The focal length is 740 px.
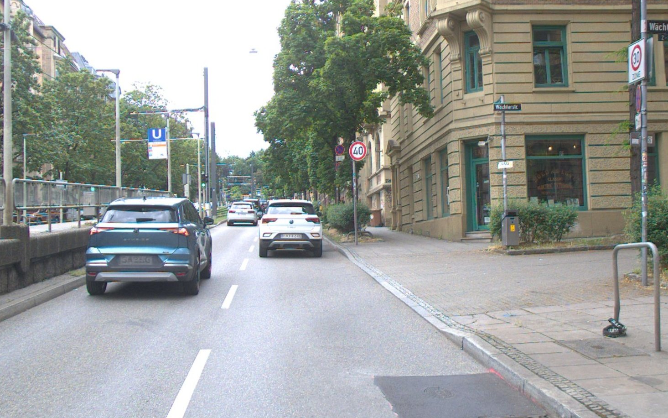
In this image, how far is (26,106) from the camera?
51203mm

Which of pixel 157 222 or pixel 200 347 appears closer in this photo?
pixel 200 347

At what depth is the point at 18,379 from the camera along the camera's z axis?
21.1 feet

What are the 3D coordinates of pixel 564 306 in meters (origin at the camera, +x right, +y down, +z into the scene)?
(3.05, 1.22, 9.74)

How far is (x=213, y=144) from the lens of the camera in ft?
185

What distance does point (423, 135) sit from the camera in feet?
93.8

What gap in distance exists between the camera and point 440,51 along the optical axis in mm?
26093

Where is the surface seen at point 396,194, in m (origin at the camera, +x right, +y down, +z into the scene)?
(3.00, -0.68, 35.18)

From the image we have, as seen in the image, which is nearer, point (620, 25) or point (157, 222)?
point (157, 222)

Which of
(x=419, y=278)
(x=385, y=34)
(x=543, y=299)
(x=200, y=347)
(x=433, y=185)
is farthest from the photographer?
(x=433, y=185)

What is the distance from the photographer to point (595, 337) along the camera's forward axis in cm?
734

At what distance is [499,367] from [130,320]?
16.6ft

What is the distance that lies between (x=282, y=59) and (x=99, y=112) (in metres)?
42.6

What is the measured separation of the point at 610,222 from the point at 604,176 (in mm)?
1507

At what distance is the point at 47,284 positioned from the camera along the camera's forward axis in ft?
40.5

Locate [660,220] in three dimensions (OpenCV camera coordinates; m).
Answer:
(4.90, 0.16, 11.02)

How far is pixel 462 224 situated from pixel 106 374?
1799cm

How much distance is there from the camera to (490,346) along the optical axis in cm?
722

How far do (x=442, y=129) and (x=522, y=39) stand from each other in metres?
4.05

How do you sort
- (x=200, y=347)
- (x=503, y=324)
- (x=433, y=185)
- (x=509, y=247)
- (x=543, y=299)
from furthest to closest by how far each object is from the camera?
(x=433, y=185) → (x=509, y=247) → (x=543, y=299) → (x=503, y=324) → (x=200, y=347)

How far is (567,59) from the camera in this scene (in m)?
23.3

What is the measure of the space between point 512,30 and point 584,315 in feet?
51.9

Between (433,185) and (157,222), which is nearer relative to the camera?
(157,222)
